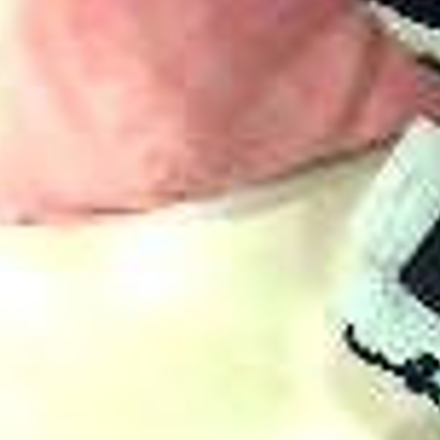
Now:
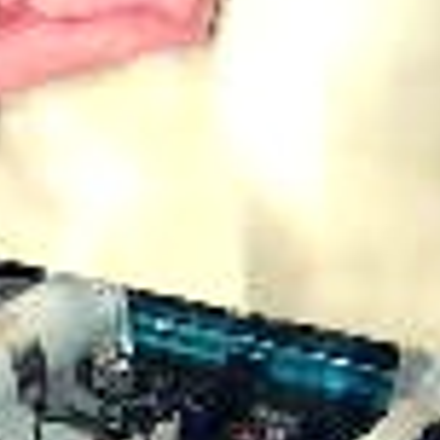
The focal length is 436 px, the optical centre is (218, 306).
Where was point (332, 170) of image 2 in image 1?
out of view
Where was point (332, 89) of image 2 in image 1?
out of view
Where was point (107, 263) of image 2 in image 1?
out of view
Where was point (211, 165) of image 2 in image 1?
out of view
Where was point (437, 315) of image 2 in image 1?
out of view
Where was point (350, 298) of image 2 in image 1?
out of view
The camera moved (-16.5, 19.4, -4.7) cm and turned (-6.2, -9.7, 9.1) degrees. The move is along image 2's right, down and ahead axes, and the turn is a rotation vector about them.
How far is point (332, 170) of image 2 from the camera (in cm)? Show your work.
Same point in image 1: out of view, so can't triangulate
Depth ≈ 31.1 cm
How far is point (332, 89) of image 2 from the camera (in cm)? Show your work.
Same point in image 1: out of view, so can't triangulate
Depth ≈ 28.4 cm
